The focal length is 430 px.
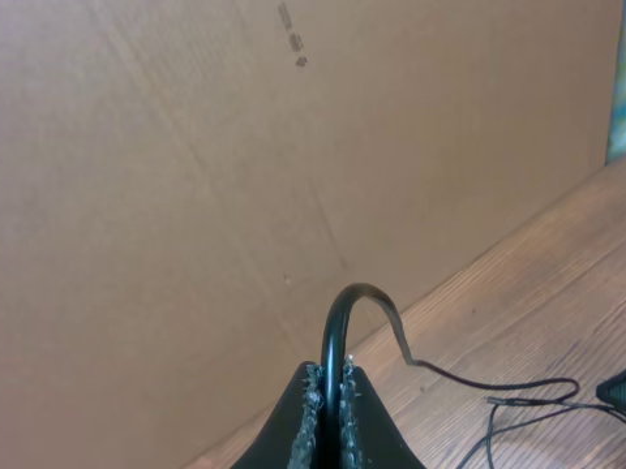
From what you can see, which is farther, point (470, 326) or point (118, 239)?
point (470, 326)

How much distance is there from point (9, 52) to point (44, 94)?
0.044m

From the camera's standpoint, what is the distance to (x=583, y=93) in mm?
802

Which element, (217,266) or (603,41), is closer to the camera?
(217,266)

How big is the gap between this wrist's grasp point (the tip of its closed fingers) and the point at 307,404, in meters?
0.023

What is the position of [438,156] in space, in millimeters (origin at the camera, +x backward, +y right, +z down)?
(-716, 217, -133)

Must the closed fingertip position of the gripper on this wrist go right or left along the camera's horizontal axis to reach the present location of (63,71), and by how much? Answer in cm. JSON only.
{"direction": "left", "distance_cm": 26.3}

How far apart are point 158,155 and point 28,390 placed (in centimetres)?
36.3

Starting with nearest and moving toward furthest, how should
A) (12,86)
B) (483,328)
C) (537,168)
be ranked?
(12,86), (483,328), (537,168)

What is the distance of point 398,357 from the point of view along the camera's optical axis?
0.765m

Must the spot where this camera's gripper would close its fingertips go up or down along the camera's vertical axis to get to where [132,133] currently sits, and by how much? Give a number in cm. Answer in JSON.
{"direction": "up", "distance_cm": 15.1}

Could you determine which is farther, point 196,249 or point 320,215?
point 320,215

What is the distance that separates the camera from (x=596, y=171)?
3.069 ft

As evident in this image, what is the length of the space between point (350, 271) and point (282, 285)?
125 mm

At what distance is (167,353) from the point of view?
0.649m

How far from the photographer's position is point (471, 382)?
2.229 feet

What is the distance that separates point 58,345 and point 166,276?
16.0cm

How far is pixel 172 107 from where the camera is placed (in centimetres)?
50.9

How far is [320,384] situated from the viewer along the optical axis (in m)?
0.083

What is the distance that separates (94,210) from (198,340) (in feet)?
0.837

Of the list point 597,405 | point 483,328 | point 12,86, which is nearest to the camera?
point 12,86

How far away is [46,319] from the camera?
0.552 metres

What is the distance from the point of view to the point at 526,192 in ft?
2.799

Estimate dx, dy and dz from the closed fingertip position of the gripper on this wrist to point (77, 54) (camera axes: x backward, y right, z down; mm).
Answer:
(-355, -248, -221)

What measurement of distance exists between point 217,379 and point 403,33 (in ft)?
2.008

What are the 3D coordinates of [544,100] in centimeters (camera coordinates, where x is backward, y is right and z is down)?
(-76.6, 43.5, -25.1)

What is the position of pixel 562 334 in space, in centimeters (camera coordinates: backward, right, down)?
(-68.2, 41.9, 16.8)
